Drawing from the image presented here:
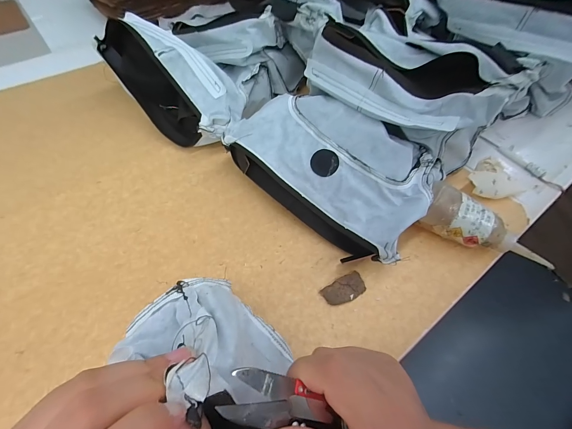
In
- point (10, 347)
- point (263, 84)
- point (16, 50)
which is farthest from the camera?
point (16, 50)

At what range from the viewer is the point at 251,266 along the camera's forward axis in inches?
14.24

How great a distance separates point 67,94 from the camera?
21.72 inches

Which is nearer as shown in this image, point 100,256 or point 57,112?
point 100,256

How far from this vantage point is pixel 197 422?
0.122 metres

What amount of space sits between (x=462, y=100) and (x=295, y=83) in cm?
32.0

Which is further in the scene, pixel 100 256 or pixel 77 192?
pixel 77 192

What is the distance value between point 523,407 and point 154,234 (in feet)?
5.376

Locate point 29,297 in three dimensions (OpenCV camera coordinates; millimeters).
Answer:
(-311, 101, 332)

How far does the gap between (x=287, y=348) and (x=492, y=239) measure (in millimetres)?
293

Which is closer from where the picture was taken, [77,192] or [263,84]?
[77,192]

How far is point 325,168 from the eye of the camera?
37.7 cm

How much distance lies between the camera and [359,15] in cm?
54.0

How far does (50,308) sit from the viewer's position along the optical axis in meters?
0.326

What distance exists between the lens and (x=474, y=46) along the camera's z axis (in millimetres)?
378

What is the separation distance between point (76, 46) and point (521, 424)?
205.2cm

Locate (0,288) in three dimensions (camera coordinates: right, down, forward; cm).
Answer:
(-35.2, 9.1, 33.7)

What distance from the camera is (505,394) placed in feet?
3.984

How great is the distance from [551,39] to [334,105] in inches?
15.49

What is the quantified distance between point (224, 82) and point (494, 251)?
1.546 ft

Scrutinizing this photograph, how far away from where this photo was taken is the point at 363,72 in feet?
1.261

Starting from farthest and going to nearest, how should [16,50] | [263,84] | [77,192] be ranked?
[16,50]
[263,84]
[77,192]

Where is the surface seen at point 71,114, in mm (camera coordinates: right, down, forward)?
(-408, -190, 519)
